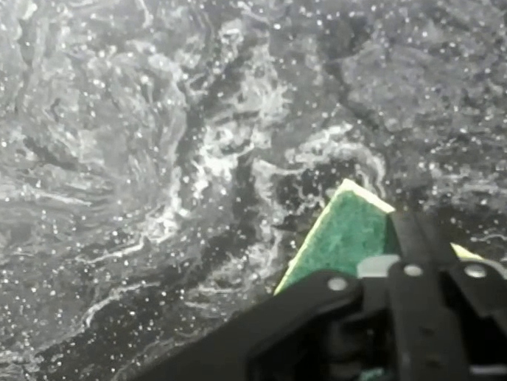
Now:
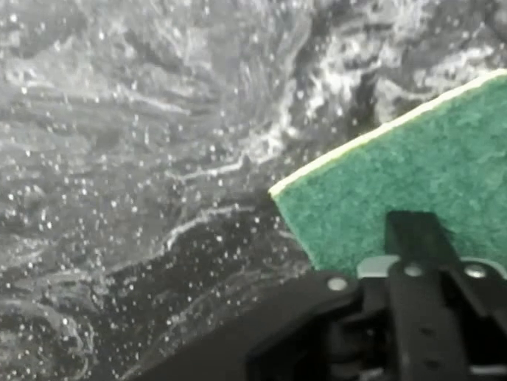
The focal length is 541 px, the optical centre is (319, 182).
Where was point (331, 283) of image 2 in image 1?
on the gripper
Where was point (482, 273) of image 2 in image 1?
on the gripper
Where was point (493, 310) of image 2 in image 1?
on the gripper
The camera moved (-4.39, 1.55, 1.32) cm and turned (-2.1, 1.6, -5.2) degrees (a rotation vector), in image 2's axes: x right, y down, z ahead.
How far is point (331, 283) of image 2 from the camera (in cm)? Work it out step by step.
Same point in image 1: it moves with the camera, so can't triangulate
Depth ~ 12.0 cm
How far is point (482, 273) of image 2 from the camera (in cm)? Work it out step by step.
Same point in image 1: it moves with the camera, so can't triangulate
Depth ~ 12.8 cm
